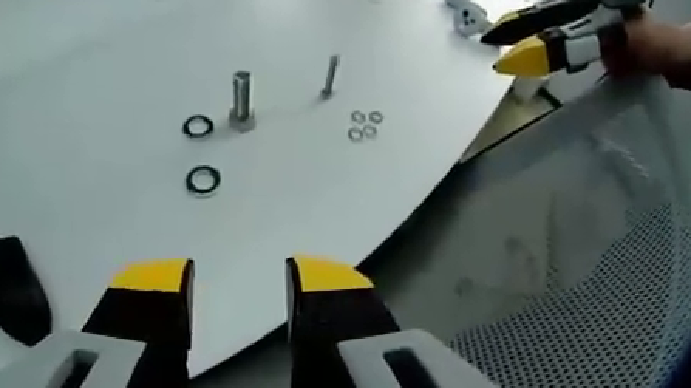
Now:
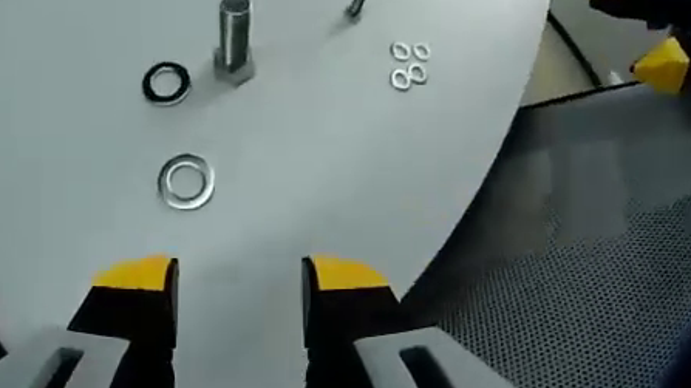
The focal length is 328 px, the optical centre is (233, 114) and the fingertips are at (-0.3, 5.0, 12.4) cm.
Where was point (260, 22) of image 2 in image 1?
[261, 92]
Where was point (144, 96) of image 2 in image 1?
[182, 133]
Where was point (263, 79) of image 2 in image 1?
[262, 129]
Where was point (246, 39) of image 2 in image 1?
[248, 96]
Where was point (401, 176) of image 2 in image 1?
[351, 194]
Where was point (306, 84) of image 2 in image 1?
[290, 133]
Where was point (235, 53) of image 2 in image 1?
[242, 106]
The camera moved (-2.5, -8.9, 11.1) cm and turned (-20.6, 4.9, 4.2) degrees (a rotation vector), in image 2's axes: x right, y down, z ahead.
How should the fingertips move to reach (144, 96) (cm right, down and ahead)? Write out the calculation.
Match in image 1: (182, 133)
Lens distortion: small
Corrected for the turn = (182, 133) rotated by (20.6, -4.9, -4.2) degrees = (147, 16)
Shift in y = 16 − 96 = -80 px
Pixels from centre = 16 − 114 = -98 px
Depth = (focal length × move down − pixels from centre × move ahead) / shift = (328 × (-8.9) − (-98) × 11.1) / (-80) = (-2919.2 − (-1087.8)) / (-80) = -1831.4 / (-80) = 22.9 cm
Right of the camera ≈ -6.4 cm
Down from the camera ≈ -1.3 cm
Offset = (right, down, depth) − fingertips = (-6.4, -1.3, 22.9) − (-0.3, 5.0, 12.4) = (-6.1, -6.3, 10.5) cm
Between the fingers? no
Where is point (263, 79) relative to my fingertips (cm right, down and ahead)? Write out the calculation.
Match in image 1: (262, 129)
Lens distortion: small
Corrected for the turn = (262, 129) rotated by (20.6, -4.9, -4.2) degrees = (231, 6)
Shift in y = 6 − 79 = -73 px
Pixels from centre = 6 − 114 = -108 px
Depth = (focal length × move down − pixels from centre × move ahead) / shift = (328 × (-8.9) − (-108) × 11.1) / (-73) = (-2919.2 − (-1198.8)) / (-73) = -1720.4 / (-73) = 23.6 cm
Right of the camera = (x − centre x) × depth / focal length = (263 − 233) × 23.6 / 328 = 2.2 cm
Down from the camera = (y − centre y) × depth / focal length = (79 − 114) × 23.6 / 328 = -2.5 cm
Offset = (right, down, depth) − fingertips = (2.2, -2.5, 23.6) − (-0.3, 5.0, 12.4) = (2.5, -7.5, 11.2) cm
Between the fingers? no
